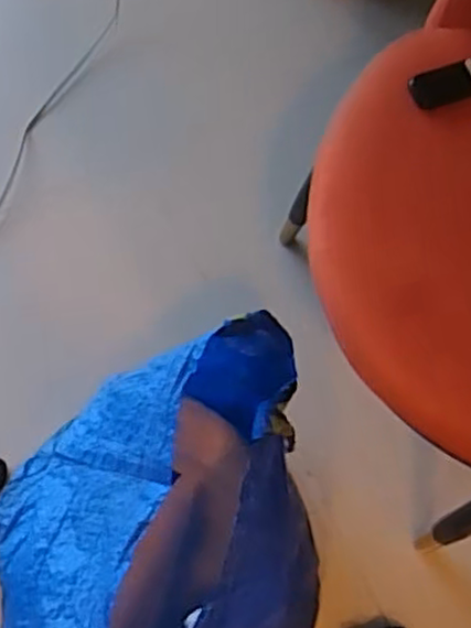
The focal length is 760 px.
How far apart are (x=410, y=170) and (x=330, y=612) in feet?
1.912

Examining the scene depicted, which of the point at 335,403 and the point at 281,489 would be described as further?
the point at 335,403

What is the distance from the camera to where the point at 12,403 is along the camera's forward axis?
1074 millimetres

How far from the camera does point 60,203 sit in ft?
3.851

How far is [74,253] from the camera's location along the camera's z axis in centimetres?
117.2

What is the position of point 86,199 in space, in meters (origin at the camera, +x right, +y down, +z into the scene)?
(-0.234, -0.180, 1.188)

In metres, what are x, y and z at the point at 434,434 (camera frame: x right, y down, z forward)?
(0.174, 0.105, 0.671)

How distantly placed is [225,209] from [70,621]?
0.720m

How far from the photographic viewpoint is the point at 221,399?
0.903m

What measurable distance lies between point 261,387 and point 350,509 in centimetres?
25.1

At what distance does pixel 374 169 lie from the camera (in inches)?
28.04

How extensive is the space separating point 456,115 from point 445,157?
0.145ft

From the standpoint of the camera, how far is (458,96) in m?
0.727

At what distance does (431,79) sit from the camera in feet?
2.384

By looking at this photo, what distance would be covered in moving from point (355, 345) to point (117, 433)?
11.34 inches

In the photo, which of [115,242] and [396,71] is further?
[115,242]

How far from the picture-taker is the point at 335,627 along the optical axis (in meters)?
0.976

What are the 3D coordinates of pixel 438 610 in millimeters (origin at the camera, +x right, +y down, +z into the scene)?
(250, 366, 954)

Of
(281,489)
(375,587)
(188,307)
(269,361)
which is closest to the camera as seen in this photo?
(281,489)

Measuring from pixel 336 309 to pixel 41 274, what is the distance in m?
0.599

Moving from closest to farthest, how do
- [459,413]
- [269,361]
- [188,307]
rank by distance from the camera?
[459,413] → [269,361] → [188,307]

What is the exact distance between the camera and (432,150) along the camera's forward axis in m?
0.721

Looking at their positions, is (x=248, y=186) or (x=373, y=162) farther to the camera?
(x=248, y=186)
